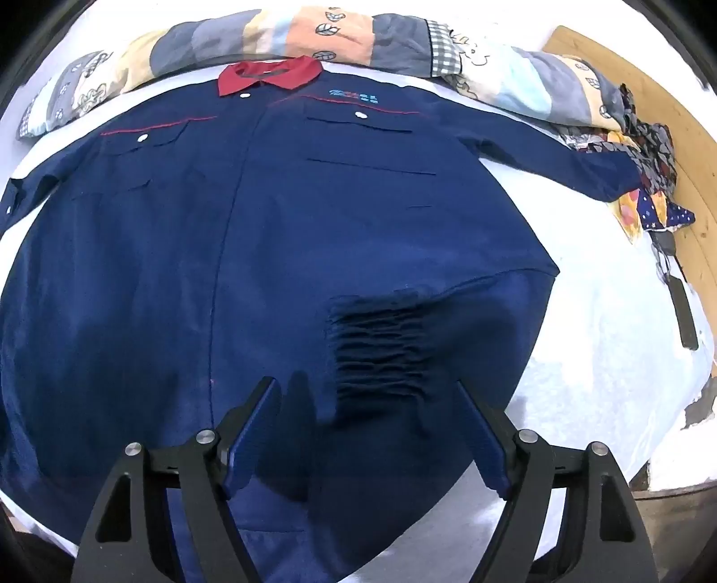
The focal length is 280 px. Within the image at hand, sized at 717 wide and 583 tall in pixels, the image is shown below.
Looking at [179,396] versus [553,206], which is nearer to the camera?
[179,396]

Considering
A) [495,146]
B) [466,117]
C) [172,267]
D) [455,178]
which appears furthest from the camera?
[466,117]

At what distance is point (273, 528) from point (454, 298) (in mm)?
179

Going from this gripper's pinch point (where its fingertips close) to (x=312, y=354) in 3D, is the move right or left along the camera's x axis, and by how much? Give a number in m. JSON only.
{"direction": "left", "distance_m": 0.028}

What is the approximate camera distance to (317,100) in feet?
0.864

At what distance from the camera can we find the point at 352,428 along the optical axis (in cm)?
13.5

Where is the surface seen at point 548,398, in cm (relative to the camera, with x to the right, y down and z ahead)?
(14.7, 7.1, 17.2)

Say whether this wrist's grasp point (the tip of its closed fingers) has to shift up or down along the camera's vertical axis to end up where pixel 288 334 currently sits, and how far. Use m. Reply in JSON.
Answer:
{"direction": "up", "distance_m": 0.022}

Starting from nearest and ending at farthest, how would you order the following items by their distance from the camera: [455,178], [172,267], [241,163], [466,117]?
[172,267]
[241,163]
[455,178]
[466,117]

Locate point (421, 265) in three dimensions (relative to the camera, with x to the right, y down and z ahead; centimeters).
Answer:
(4.0, -2.9, 18.4)

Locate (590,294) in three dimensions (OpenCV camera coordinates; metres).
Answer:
(0.255, -0.015, 0.229)

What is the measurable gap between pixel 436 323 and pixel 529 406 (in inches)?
3.93

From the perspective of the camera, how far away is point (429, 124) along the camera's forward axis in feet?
0.900

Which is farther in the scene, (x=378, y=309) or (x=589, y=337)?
(x=589, y=337)

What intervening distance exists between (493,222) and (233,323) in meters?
0.220

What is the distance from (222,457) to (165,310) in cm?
11.6

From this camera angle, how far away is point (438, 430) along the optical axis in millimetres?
141

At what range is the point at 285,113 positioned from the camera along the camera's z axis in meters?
0.242

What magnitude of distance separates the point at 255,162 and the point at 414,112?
0.226 m

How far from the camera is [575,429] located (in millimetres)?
166

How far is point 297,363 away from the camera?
144 mm

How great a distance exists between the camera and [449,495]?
0.436 feet

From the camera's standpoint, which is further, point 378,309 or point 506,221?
point 506,221

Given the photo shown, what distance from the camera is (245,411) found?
84 millimetres

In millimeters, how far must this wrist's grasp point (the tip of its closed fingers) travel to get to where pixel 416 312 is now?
60

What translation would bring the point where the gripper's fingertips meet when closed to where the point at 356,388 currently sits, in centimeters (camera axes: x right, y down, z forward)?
(-0.4, 0.7, 1.5)

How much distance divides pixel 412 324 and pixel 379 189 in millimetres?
117
